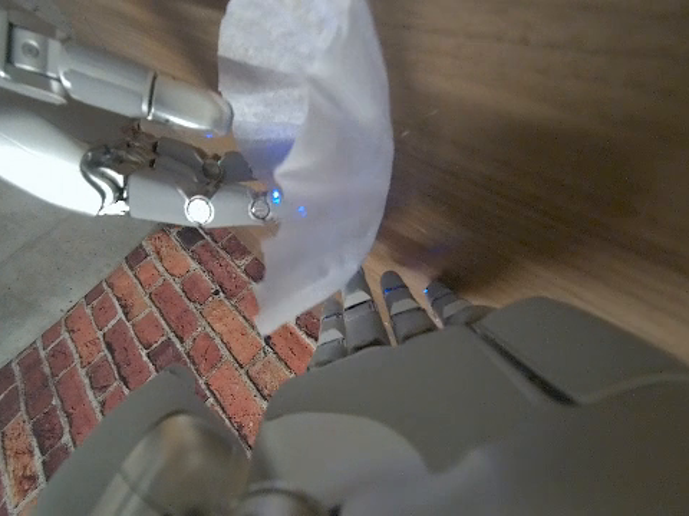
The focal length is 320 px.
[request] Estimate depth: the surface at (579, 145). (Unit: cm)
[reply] From where the picture was taken, the surface at (579, 145) is about 10.2 cm away.
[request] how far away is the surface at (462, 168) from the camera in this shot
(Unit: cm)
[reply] The surface at (462, 168) sits 13.7 cm from the camera.
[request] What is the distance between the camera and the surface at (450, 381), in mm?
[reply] Looking through the camera, the surface at (450, 381) is about 63 mm away.
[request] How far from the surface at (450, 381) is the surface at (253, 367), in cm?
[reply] The distance separating the surface at (253, 367) and the surface at (450, 381) is roughly 63.2 cm.
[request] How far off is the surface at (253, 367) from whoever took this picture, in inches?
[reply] Seen from the camera, the surface at (253, 367) lies at a depth of 24.8 in.
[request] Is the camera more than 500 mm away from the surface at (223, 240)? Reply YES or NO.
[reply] YES.
